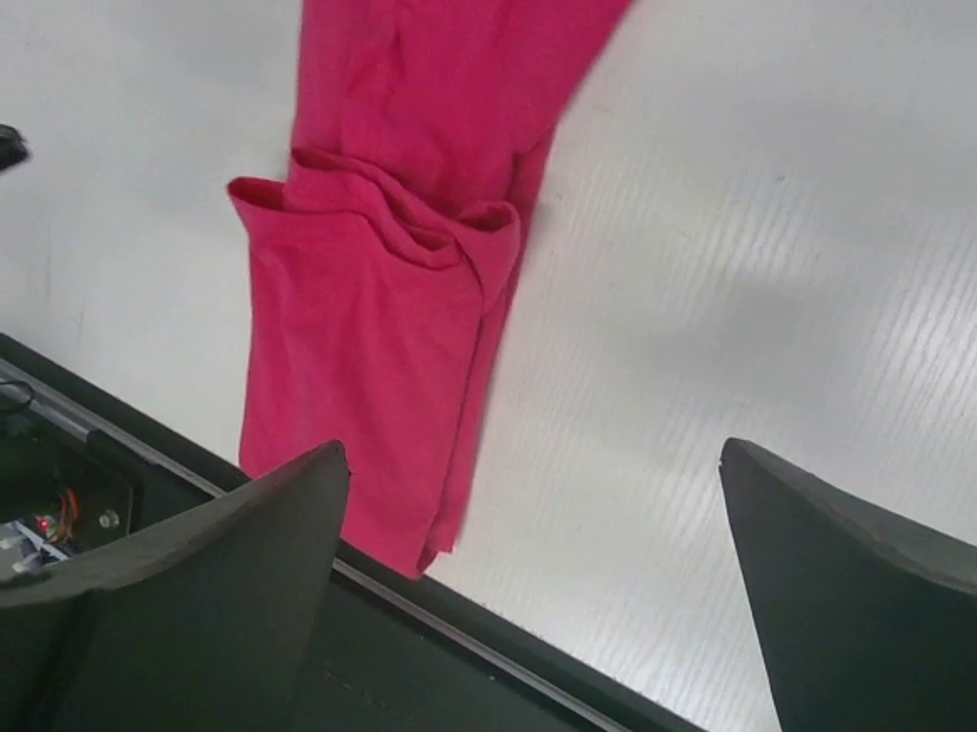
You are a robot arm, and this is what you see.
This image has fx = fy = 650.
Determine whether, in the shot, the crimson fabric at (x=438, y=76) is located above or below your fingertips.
above
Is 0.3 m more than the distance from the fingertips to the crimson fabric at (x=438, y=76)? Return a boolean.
true
